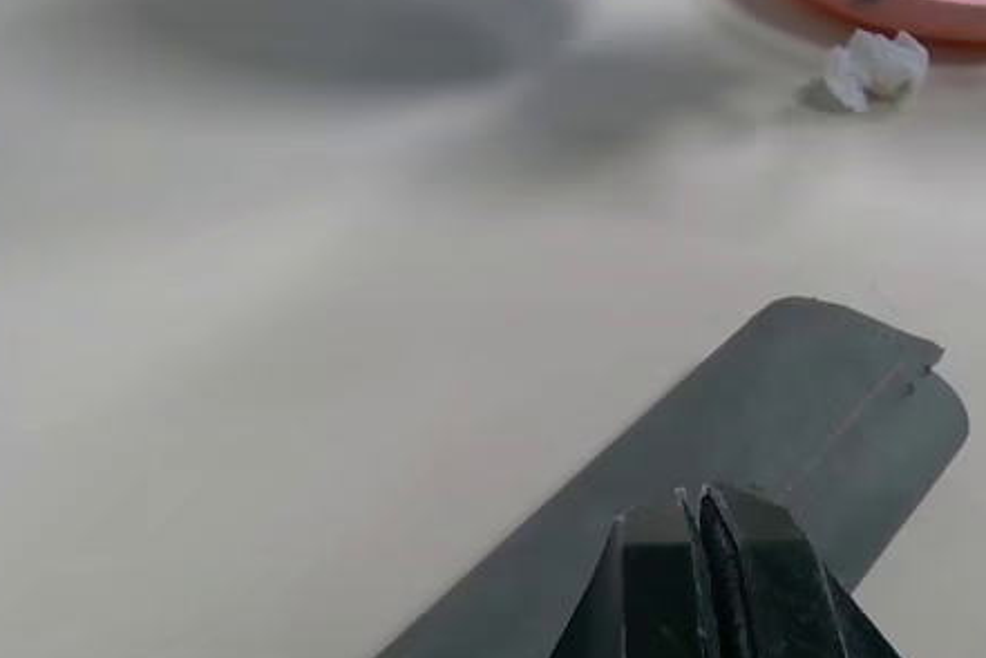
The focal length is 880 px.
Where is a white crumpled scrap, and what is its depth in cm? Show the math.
Position in the image: (875, 66)
Edges: (826, 70), (926, 70)
Size in pixels = 926 - 826 = 100 px
Physical size ≈ 4.1 cm
Distance = focal length * physical size / size in pixels = 880 * 4.1 / 100 = 36.1 cm
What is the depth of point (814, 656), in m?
0.065
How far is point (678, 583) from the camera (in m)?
0.072
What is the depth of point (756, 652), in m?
0.065
